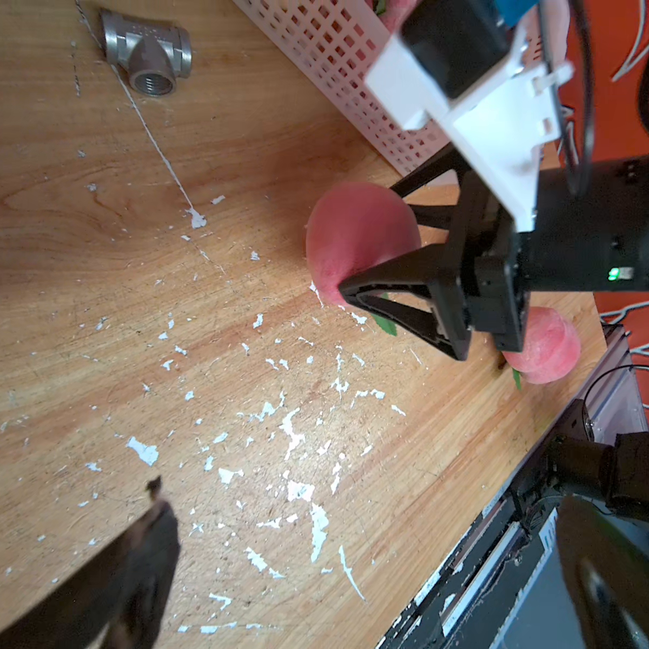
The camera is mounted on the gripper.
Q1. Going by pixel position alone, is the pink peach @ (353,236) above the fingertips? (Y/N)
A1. Y

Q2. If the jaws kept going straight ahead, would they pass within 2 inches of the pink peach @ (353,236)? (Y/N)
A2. Y

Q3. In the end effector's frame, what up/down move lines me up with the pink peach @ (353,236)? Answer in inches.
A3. up 1.0 inches

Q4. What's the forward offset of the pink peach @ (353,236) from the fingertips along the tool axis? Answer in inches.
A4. 6.3 inches

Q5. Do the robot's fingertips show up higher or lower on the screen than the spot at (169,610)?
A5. higher

